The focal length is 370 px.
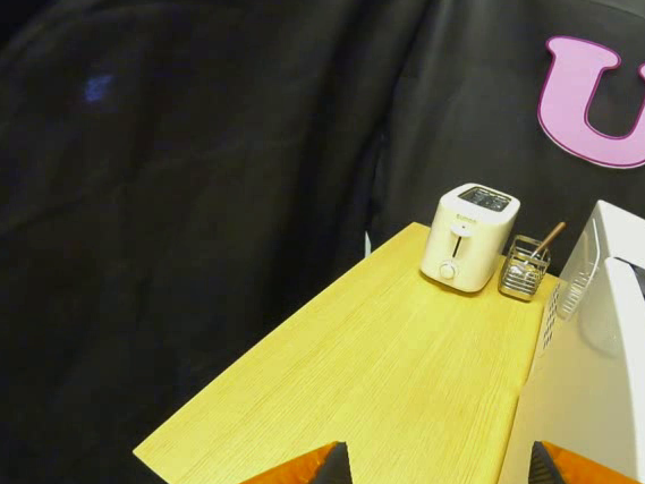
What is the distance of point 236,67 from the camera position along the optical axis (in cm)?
46.1

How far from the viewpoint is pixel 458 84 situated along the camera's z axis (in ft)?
2.267

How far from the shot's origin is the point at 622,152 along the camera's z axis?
1.669ft

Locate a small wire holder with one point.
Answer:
(526, 262)

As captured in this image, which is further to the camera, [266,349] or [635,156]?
[635,156]

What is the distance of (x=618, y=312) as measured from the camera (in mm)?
179

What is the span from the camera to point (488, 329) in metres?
0.483

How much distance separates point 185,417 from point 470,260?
48.1cm

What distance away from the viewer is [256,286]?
2.190ft

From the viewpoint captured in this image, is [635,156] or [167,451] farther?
[635,156]

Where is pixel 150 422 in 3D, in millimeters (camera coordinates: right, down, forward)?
(-351, 337, 538)

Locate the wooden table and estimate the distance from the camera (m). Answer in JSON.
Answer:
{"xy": [388, 376], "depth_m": 0.393}

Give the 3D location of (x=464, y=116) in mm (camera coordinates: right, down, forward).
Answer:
(282, -322, 706)

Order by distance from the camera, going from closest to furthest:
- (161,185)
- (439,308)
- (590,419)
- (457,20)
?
(590,419) → (161,185) → (439,308) → (457,20)

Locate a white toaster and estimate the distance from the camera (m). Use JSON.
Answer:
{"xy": [467, 235], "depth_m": 0.530}

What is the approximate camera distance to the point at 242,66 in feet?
1.532

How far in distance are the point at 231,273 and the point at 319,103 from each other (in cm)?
36.1

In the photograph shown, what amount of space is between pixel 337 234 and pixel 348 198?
3.73 inches

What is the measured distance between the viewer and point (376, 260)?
2.119ft

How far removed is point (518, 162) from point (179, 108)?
0.652 m
